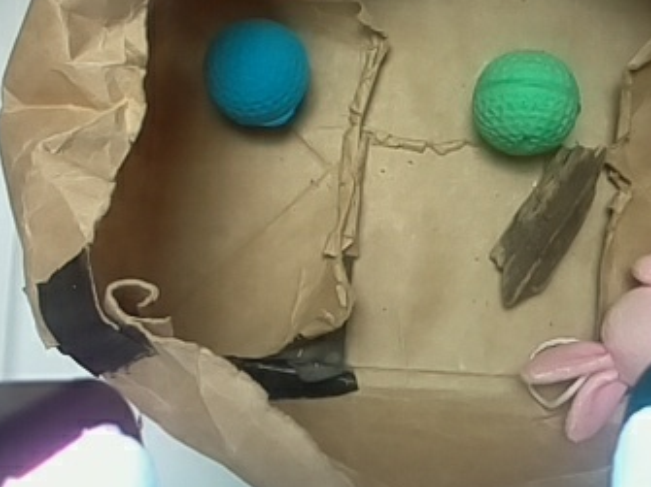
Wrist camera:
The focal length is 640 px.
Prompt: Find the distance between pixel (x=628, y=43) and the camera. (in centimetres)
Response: 25

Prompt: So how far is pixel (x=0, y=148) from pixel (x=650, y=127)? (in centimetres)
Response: 23

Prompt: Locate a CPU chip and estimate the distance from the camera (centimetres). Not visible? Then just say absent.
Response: absent

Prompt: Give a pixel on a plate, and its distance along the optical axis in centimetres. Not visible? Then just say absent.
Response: absent

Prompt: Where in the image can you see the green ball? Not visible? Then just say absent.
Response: (x=523, y=101)

